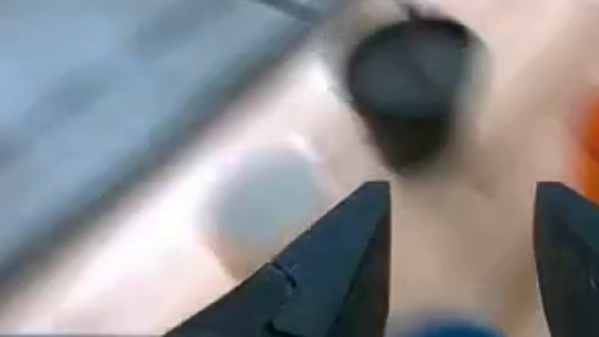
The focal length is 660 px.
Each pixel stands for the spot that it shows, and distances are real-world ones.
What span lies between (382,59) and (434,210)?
13.3 cm

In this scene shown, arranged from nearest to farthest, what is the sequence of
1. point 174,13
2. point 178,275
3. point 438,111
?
point 438,111, point 178,275, point 174,13

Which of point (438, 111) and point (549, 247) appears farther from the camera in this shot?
point (438, 111)

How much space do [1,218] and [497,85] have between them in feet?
5.375

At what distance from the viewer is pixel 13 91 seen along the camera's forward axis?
7.493 feet

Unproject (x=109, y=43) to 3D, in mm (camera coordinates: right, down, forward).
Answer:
(-644, -438, 2368)

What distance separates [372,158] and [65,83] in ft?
6.201

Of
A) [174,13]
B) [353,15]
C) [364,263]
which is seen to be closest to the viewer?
[364,263]

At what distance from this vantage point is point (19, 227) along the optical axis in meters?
1.875

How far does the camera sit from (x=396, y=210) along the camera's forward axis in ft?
1.764

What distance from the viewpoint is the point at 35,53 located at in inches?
95.06

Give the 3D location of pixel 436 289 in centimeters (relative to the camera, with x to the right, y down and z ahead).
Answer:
(10.2, 8.9, 48.3)

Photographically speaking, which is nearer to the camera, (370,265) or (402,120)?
(370,265)

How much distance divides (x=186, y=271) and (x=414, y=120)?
213 millimetres

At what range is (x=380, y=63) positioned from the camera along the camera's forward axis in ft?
1.760

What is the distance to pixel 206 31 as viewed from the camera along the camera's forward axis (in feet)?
7.562

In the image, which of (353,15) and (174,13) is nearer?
(353,15)

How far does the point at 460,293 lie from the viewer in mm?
476

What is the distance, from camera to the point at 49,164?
2016 mm

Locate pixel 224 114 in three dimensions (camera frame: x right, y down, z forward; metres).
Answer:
(-0.070, -0.054, 0.656)

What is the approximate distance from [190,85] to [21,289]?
1607 millimetres

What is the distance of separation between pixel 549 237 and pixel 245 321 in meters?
0.049

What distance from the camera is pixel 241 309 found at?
0.221ft
